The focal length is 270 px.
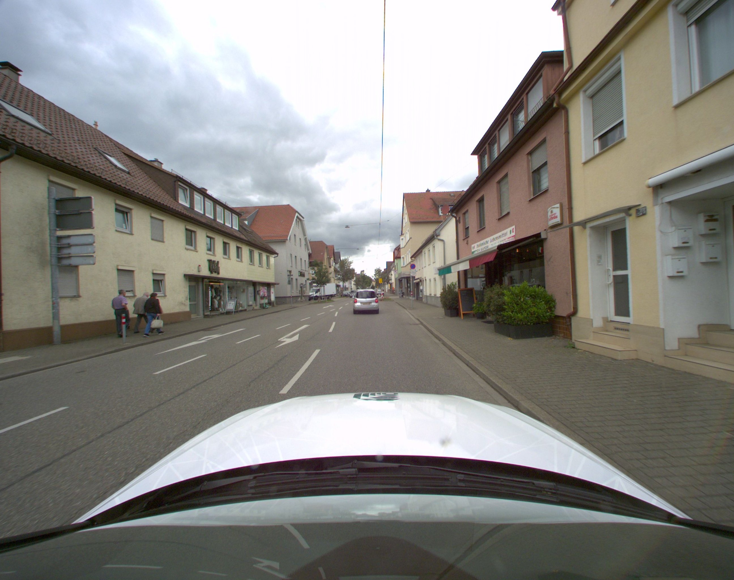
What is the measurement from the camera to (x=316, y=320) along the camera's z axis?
14059 mm

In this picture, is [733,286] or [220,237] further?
[220,237]

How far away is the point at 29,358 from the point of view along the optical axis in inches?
280

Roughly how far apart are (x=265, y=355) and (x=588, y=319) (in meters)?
7.24

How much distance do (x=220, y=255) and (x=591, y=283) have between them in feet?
67.7

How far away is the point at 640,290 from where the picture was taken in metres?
4.75

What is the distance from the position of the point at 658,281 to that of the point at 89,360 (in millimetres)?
12651

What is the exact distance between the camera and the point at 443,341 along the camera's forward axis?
782 centimetres

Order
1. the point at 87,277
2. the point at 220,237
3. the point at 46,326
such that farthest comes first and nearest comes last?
the point at 220,237 > the point at 87,277 > the point at 46,326

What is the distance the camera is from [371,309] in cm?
1691

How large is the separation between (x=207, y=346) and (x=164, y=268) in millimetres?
8444

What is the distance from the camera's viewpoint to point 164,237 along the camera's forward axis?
1420 cm

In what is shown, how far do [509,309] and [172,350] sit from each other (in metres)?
9.55

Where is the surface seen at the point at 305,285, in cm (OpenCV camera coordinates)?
(-1013, -37, 4197)

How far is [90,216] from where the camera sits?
8916 millimetres

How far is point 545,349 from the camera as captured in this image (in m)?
5.86

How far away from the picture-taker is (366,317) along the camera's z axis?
1506 centimetres

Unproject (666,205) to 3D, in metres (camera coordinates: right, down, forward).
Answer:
(4.75, -1.32, 4.43)

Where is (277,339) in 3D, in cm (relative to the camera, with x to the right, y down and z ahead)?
(-301, 161, 878)

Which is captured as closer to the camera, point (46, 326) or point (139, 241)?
point (46, 326)

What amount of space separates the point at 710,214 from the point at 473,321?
7441mm

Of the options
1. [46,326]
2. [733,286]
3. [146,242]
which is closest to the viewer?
[733,286]
